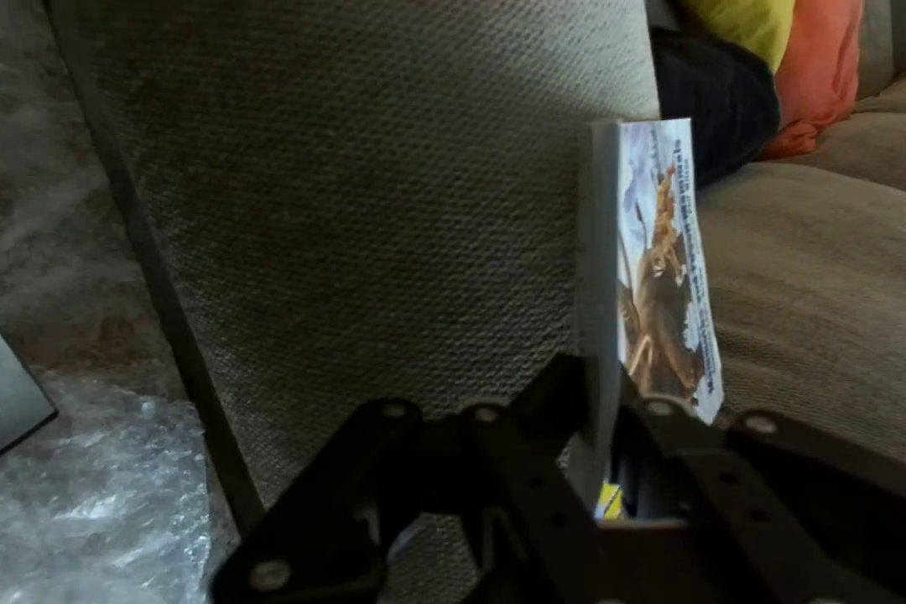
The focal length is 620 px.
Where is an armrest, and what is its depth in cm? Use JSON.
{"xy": [371, 210], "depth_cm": 19.3}
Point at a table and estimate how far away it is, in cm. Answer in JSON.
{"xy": [2, 160], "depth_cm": 22.6}
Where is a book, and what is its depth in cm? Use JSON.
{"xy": [664, 285], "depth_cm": 19.1}
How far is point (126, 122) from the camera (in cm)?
21.6
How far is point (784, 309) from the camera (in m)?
0.43
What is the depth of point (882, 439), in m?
0.34
